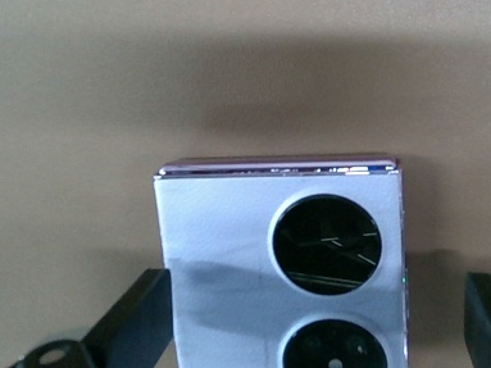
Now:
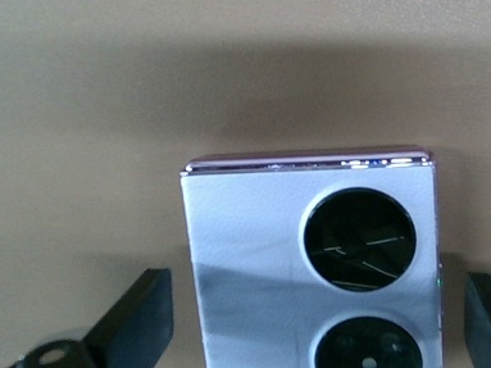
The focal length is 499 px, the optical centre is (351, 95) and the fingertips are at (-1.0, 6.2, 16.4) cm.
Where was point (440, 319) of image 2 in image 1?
[405, 323]
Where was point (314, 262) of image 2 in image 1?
[282, 266]
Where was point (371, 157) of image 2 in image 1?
[339, 164]
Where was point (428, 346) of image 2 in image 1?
[393, 349]
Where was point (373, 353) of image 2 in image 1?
[339, 354]
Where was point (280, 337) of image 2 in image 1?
[249, 338]
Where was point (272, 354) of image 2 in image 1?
[241, 354]
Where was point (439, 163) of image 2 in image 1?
[408, 169]
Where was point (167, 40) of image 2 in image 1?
[143, 45]
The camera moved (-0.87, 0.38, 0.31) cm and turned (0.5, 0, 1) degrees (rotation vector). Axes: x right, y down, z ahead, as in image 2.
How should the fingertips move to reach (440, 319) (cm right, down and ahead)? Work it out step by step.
In image 1: (405, 323)
Lens distortion: small
Without the rotation = (405, 323) rotated by (-0.5, 0, -1) degrees = (409, 327)
Shift in x = 409 - 440 = -31 px
Pixels from centre = 409 - 351 = 58 px
Depth = (focal length * move right - pixels from centre * move ahead) / shift = (499 * (-0.87) - 58 * 0.31) / (-31) = (-434.13 - 17.98) / (-31) = -452.11 / (-31) = 14.6 cm
Right of the camera = (x - centre x) * depth / focal length = (440 - 351) * 14.6 / 499 = 2.6 cm
Down from the camera = (y - centre y) * depth / focal length = (319 - 95) * 14.6 / 499 = 6.6 cm
From the fingertips = (right, down, depth) - fingertips = (2.6, 6.6, 14.6) - (-1.0, 6.2, 16.4) = (3.6, 0.4, -1.8) cm
Between the fingers? maybe
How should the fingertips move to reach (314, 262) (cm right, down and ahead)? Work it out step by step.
In image 1: (282, 266)
Lens distortion: small
Without the rotation = (282, 266) rotated by (-0.5, 0, -1) degrees = (285, 272)
Shift in x = 285 - 314 = -29 px
Pixels from centre = 285 - 351 = -66 px
Depth = (focal length * move right - pixels from centre * move ahead) / shift = (499 * (-0.87) - (-66) * 0.31) / (-29) = (-434.13 - (-20.46)) / (-29) = -413.67 / (-29) = 14.3 cm
Right of the camera = (x - centre x) * depth / focal length = (314 - 351) * 14.3 / 499 = -1.1 cm
Down from the camera = (y - centre y) * depth / focal length = (262 - 95) * 14.3 / 499 = 4.8 cm
From the fingertips = (right, down, depth) - fingertips = (-1.1, 4.8, 14.3) - (-1.0, 6.2, 16.4) = (-0.1, -1.4, -2.1) cm
Between the fingers? maybe
